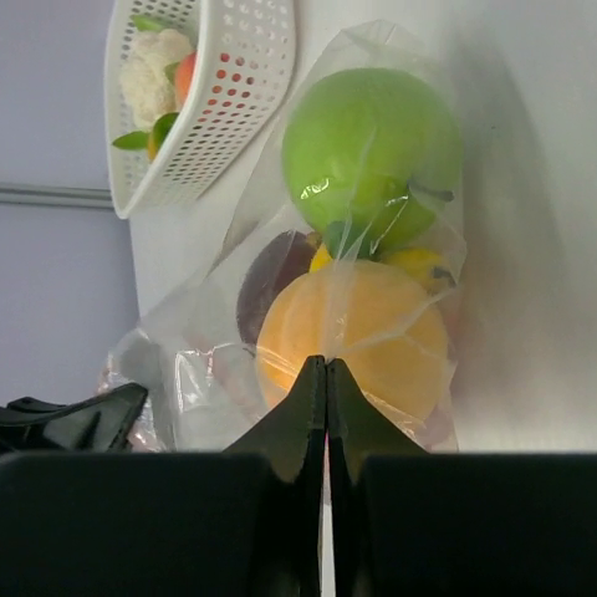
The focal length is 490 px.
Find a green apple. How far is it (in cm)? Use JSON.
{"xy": [372, 136], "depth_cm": 18.5}
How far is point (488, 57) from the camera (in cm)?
23.7
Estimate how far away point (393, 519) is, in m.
0.03
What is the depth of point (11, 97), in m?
0.64
